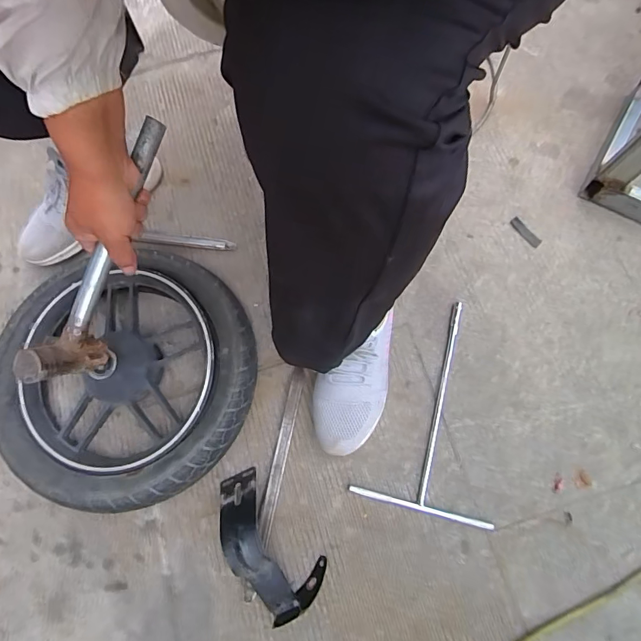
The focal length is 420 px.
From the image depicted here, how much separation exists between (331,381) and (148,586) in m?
0.35

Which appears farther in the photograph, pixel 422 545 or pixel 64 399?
pixel 64 399

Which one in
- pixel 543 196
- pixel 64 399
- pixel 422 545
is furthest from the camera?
pixel 543 196

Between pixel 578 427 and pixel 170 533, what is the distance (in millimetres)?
573

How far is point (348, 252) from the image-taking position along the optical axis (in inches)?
10.52

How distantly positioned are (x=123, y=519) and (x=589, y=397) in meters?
0.67

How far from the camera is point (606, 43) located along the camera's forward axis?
0.82m

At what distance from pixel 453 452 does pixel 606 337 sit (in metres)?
0.30

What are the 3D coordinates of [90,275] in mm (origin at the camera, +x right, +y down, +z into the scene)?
(-253, -50, 463)

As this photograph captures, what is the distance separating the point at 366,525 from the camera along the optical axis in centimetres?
55.1

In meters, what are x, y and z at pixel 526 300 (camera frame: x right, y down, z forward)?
(0.317, -0.031, 0.650)

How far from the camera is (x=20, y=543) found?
0.56 m

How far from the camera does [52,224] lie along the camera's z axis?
64.4 centimetres

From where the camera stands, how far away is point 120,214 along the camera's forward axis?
418 mm

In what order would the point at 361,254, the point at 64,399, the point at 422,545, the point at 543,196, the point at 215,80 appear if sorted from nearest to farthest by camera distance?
the point at 361,254
the point at 422,545
the point at 64,399
the point at 543,196
the point at 215,80

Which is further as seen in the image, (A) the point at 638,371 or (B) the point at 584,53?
(B) the point at 584,53

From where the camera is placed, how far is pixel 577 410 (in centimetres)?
59.5

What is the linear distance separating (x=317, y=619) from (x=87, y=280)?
1.595 ft

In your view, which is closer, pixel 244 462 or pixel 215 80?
pixel 244 462

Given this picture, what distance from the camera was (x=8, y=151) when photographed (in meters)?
0.75

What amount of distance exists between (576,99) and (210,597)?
3.245ft

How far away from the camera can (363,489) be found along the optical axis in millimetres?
558

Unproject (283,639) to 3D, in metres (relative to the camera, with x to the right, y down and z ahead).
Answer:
(-0.045, 0.389, 0.516)
